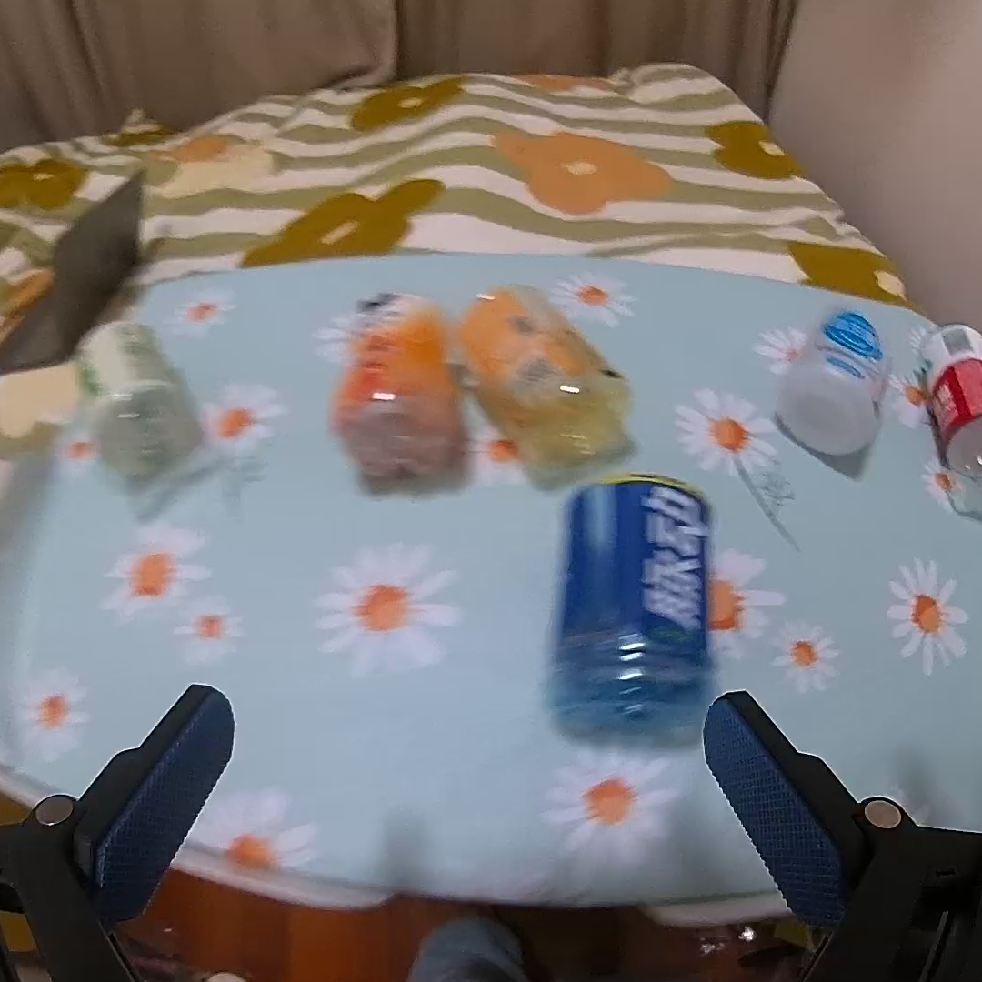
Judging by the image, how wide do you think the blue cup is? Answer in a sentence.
Side to side, the width of the blue cup is about 5 cm.

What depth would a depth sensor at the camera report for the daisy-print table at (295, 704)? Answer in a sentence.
Looking through the camera, the daisy-print table is about 23 cm away.

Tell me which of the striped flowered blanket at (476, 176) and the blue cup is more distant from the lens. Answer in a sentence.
For the striped flowered blanket versus the blue cup, the deeper object is the striped flowered blanket.

